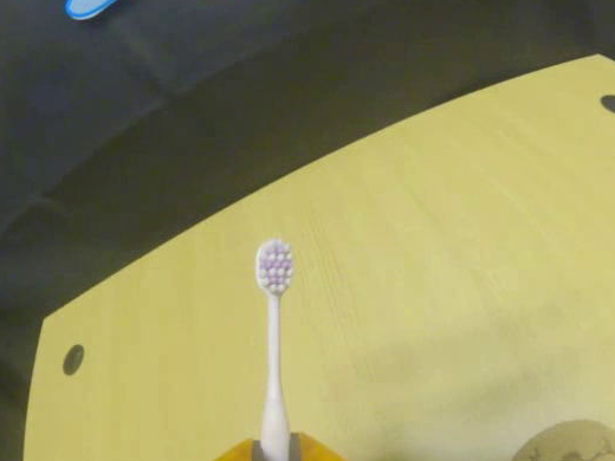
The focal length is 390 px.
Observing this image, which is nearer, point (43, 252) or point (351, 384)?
point (351, 384)

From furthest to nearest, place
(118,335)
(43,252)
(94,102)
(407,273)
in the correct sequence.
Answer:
(43,252), (118,335), (94,102), (407,273)

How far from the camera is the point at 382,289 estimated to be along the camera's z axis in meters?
0.350

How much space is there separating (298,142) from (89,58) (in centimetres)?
30.4

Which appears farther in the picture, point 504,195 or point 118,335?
point 118,335

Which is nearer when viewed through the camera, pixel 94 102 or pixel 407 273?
pixel 407 273

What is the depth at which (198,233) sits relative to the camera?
571mm

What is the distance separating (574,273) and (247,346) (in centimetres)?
31.7

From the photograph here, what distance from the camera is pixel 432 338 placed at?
29.2cm

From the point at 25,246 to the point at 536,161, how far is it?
30.16 inches

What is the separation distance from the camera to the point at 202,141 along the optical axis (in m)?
0.504

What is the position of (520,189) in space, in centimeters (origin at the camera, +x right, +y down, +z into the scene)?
(21.2, -5.8, 35.1)

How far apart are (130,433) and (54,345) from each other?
0.346 metres

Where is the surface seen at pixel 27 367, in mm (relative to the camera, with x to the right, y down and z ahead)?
(-618, 309, 649)

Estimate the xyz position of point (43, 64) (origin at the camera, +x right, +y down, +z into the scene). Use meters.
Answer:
(-0.309, -0.264, 0.368)

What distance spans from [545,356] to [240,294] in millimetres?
322

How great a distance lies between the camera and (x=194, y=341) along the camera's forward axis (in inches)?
16.27

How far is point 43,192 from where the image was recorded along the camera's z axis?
50.2cm

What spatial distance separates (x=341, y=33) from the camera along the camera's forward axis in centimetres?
41.9

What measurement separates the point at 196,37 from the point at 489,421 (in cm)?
50.8

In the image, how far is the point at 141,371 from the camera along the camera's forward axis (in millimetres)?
420

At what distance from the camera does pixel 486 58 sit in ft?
1.491

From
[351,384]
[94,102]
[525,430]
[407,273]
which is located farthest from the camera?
[94,102]
